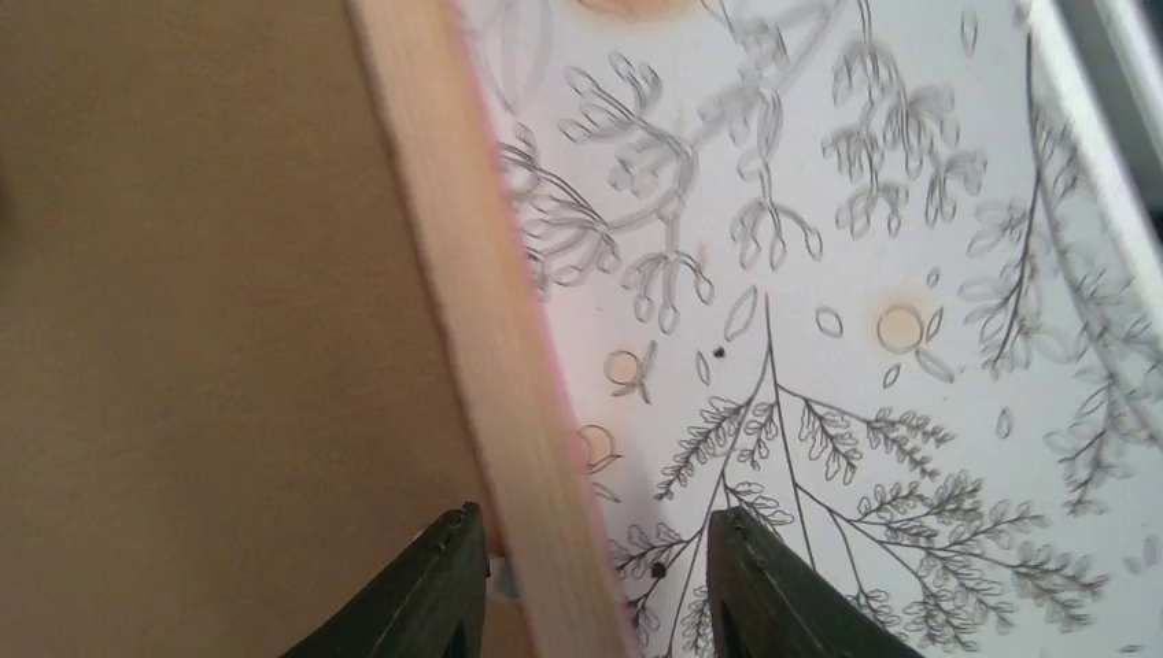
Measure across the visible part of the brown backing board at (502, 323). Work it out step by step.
Real span ~ 1.6 cm
Endpoints: (449, 339), (534, 315)
Span in pixels = sqrt((534 - 449)**2 + (339 - 315)**2) = 88 px
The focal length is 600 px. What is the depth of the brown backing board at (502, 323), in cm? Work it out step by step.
Depth = focal length * real span / span in pixels = 600 * 1.6 / 88 = 10.9 cm
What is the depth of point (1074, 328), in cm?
11.5
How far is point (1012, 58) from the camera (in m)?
0.114
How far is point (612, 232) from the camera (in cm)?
11.9
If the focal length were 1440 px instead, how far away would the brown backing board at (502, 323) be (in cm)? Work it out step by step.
Depth = focal length * real span / span in pixels = 1440 * 1.6 / 88 = 26.2 cm
